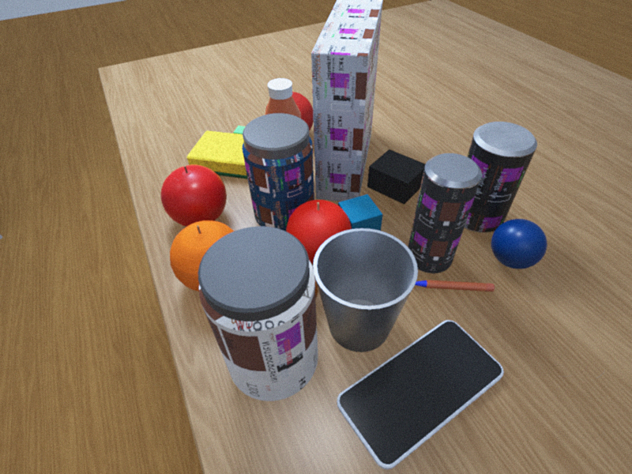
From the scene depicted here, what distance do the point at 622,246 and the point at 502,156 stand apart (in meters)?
0.209

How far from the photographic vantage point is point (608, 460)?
0.330 metres

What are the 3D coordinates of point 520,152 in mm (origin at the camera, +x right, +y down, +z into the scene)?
(213, -88, 421)

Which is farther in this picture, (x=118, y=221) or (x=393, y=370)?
(x=118, y=221)

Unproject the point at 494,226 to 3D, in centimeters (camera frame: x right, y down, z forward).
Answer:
(21.9, -1.3, 49.7)

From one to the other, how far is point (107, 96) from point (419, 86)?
60.3 centimetres

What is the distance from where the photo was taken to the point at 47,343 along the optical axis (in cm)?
140.3

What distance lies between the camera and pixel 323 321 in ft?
1.399

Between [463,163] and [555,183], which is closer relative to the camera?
[463,163]

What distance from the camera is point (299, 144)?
43.1cm

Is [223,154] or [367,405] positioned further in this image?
[223,154]

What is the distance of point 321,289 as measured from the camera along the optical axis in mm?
338

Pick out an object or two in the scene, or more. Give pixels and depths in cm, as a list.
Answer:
- block (396, 176): 53.3 cm
- box (344, 96): 44.3 cm
- pen (456, 285): 44.4 cm
- cup (363, 282): 42.3 cm

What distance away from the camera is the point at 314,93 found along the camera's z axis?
44.7 cm

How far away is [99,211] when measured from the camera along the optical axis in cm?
186.6

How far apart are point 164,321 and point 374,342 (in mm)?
223

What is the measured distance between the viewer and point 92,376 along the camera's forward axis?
1.316 meters

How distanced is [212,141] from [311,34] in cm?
51.8
